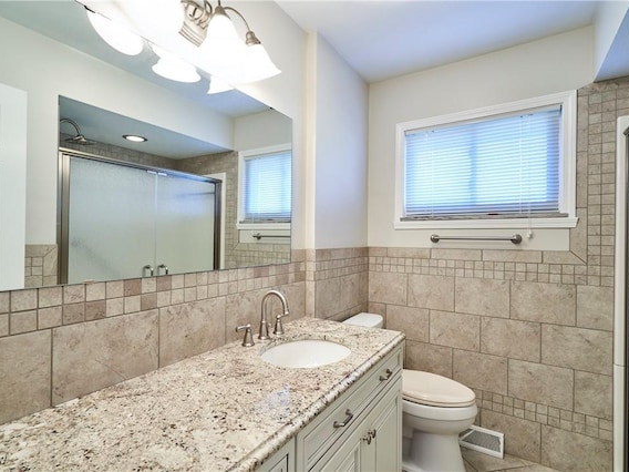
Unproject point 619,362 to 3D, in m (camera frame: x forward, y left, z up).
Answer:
(1.82, -1.62, -0.67)

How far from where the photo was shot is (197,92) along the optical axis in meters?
1.29

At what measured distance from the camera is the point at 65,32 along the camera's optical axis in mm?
891

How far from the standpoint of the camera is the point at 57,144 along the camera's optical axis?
0.87 m

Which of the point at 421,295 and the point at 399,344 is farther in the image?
the point at 421,295

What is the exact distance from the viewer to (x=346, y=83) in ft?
7.55

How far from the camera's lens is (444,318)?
2.32 m

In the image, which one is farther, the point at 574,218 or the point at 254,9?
the point at 574,218

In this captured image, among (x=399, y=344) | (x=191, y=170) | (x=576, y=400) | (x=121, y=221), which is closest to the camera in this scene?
(x=121, y=221)

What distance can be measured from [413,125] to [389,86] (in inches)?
15.1

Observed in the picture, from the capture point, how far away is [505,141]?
2171 mm

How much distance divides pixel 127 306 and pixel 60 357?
0.72 ft

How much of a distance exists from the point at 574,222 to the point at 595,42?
100cm

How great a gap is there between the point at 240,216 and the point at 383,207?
1363 mm

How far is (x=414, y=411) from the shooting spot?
1794mm

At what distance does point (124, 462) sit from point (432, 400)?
5.12 ft

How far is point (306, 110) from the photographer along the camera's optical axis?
1.95 metres

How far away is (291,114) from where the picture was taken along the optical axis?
72.4 inches

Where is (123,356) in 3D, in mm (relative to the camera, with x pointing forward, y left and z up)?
(1014, 612, -383)

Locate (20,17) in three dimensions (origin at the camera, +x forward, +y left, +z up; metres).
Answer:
(0.81, 0.76, 0.57)

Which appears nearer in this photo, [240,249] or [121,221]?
[121,221]

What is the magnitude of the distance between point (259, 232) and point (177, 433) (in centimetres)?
99

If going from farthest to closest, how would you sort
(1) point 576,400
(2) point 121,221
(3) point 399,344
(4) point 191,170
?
(1) point 576,400 → (3) point 399,344 → (4) point 191,170 → (2) point 121,221
